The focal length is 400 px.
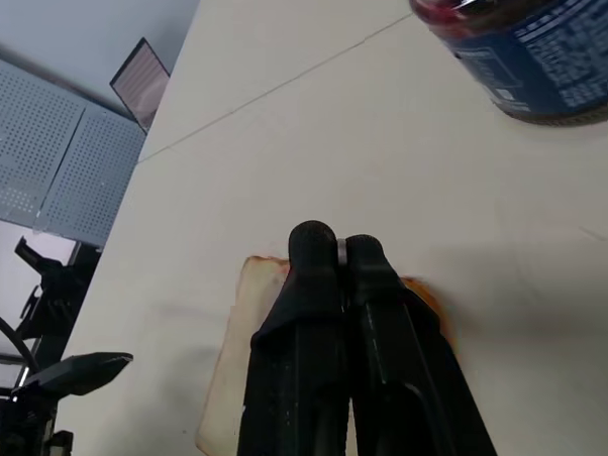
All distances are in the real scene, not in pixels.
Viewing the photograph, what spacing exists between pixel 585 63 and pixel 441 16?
4.0 cm

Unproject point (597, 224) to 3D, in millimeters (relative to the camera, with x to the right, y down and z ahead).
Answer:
(85, -1, 117)

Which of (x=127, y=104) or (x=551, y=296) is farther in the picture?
(x=127, y=104)

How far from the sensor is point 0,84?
3.973ft

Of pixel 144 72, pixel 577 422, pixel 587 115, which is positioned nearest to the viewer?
pixel 577 422

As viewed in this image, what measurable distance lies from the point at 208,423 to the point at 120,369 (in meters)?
0.059

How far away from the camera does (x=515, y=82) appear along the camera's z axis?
12.1 cm

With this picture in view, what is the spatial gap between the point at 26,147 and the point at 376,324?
153.8 cm

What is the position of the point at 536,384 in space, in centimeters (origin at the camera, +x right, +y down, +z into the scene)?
(6.6, 4.4, 11.3)

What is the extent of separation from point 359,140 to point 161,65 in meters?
0.874

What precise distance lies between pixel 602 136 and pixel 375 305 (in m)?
0.106

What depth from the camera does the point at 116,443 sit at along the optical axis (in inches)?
12.79

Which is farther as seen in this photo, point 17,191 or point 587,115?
point 17,191

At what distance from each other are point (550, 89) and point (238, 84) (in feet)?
1.100

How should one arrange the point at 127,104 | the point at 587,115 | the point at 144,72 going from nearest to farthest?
the point at 587,115 < the point at 144,72 < the point at 127,104

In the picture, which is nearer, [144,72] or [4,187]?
[144,72]

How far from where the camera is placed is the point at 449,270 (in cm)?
14.7

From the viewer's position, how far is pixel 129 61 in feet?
3.255

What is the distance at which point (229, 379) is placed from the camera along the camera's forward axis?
21.2 centimetres

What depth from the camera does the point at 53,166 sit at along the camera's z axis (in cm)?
131.3

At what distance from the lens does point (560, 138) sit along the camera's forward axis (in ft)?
0.441

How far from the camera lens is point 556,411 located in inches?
4.23

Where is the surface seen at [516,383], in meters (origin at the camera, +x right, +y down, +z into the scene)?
(0.062, 0.046, 0.117)
